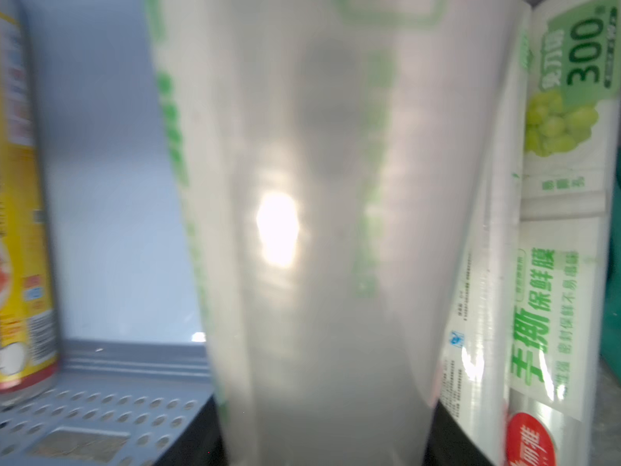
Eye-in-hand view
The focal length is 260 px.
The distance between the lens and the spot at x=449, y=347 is 0.16 m.
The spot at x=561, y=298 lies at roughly 0.15 m from the camera.
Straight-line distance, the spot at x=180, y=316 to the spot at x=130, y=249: 0.07 m.
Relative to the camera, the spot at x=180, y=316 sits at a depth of 0.23 m.
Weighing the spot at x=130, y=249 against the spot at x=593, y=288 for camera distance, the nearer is the spot at x=593, y=288.
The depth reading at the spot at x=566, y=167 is 0.14 m.
